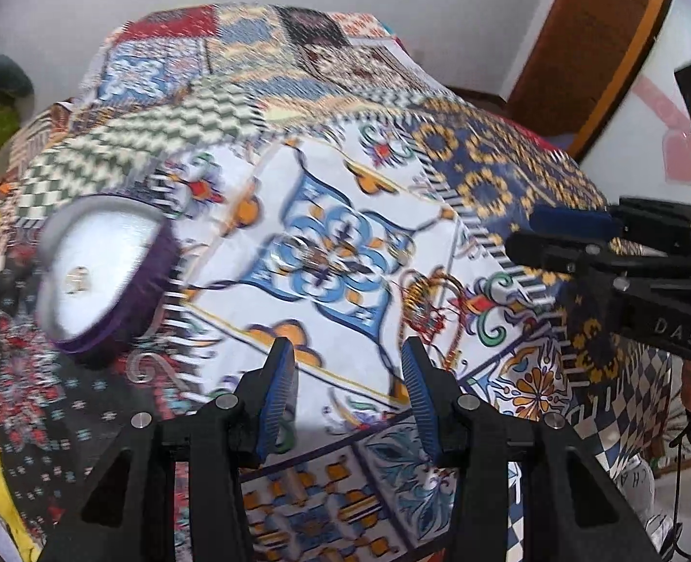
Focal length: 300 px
Which sits closer to the camera, point 109,286 or point 377,258, in this frame?
Answer:
point 109,286
Pick the farther one: point 416,503 or point 119,219.
Answer:
point 119,219
Quick one: depth of point 418,415 (m)? Digits only.
Answer:
0.088
Report the point-to-point distance between point 418,415 and point 377,258. Answer in m. Digits only.
Answer:
0.118
How far away from the viewer does point 427,154 sit (m)? Digits only.
Answer:
0.226
Camera-to-point 183,396 range (m)? Digits only.
Answer:
0.125
how far between point 119,219 and point 109,286
Answer in m. Digits only.
Answer:
0.048
What is the true 3D distance from point 183,396 to point 427,154 (m)? Digits only.
Answer:
0.243
